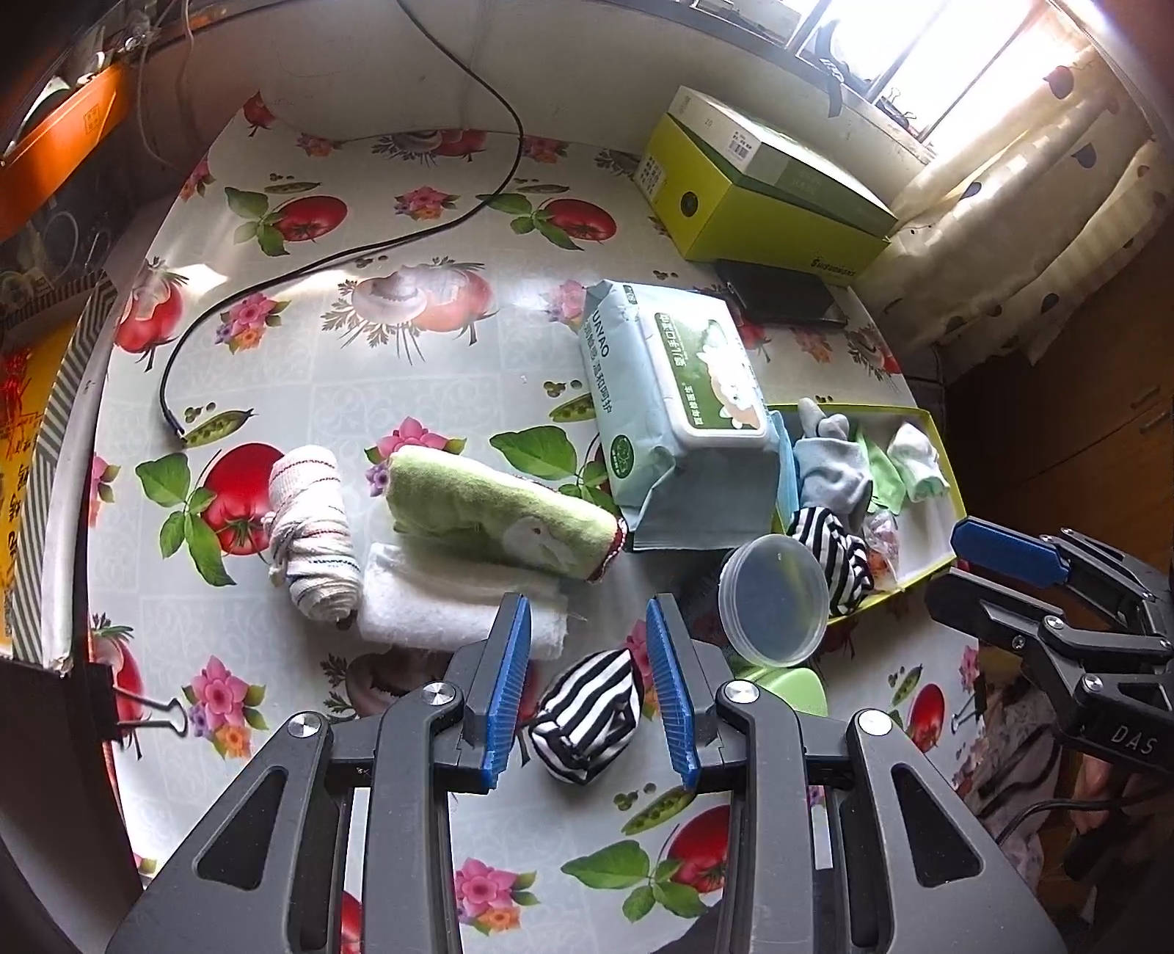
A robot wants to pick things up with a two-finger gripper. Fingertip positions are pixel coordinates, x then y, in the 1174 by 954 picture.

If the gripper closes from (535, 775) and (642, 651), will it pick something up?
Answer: Yes

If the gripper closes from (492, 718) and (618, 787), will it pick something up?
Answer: Yes

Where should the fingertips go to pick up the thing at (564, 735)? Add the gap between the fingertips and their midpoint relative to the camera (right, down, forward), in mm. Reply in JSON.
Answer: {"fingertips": [[558, 787], [619, 637]], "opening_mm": 90, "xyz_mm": [3, 116, 218]}

